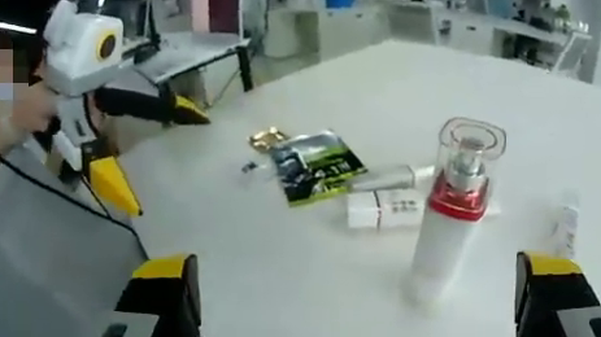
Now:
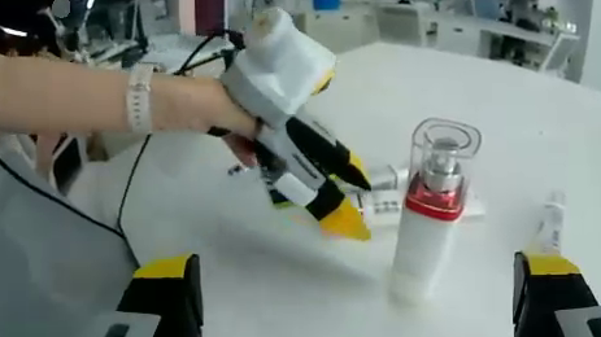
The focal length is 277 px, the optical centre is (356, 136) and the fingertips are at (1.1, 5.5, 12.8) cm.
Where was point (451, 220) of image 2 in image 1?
[473, 221]
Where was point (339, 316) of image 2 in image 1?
[353, 315]
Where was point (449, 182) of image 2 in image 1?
[474, 182]
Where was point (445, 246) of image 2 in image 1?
[467, 246]
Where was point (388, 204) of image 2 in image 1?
[406, 203]
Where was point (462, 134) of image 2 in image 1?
[488, 134]
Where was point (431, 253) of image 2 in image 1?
[452, 253]
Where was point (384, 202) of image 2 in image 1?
[402, 201]
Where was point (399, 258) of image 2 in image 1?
[418, 258]
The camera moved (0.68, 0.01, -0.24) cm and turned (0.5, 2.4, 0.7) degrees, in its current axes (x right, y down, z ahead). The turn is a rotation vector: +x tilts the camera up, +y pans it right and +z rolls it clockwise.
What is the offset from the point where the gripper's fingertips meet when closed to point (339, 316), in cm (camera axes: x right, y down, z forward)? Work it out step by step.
In image 1: (353, 315)
Lens distortion: too large to triangulate
Estimated depth ≈ 20.7 cm
Right of the camera ≈ -1.5 cm
Down from the camera ≈ 16.1 cm
From the fingertips = (right, down, depth) − fingertips = (-1.5, 16.1, 20.7) − (1.1, 5.5, 12.8) = (-2.6, 10.6, 7.9) cm
Between the fingers? no
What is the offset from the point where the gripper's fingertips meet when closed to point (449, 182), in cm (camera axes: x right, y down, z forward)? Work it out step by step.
In image 1: (474, 182)
Lens distortion: too large to triangulate
Estimated depth ≈ 15.4 cm
Right of the camera ≈ 5.5 cm
Down from the camera ≈ 2.7 cm
From the fingertips = (right, down, depth) − fingertips = (5.5, 2.7, 15.4) − (1.1, 5.5, 12.8) = (4.4, -2.8, 2.6) cm
Between the fingers? no
